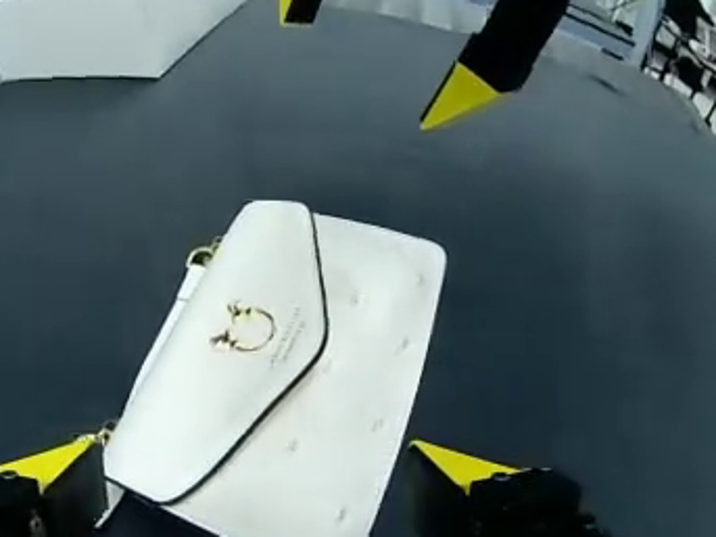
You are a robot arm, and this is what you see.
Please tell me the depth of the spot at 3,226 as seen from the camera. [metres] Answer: about 0.312 metres
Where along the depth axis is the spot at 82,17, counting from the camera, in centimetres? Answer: about 41.0 centimetres
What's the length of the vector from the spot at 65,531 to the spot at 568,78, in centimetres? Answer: about 82.6 centimetres
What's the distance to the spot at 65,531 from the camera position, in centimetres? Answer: about 6.7 centimetres
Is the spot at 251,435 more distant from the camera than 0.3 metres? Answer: no
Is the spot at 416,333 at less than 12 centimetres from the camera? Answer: no
